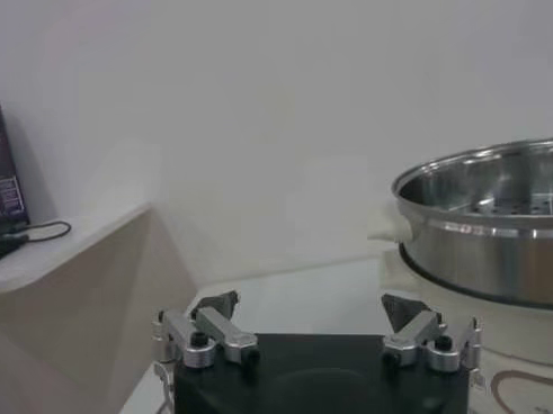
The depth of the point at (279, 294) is 69.8 centimeters.
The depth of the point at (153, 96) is 74.2 centimeters.
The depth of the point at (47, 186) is 82.7 centimeters.
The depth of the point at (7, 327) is 94.3 centimeters.
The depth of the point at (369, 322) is 55.1 centimeters.
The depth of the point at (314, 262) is 76.4 centimeters.
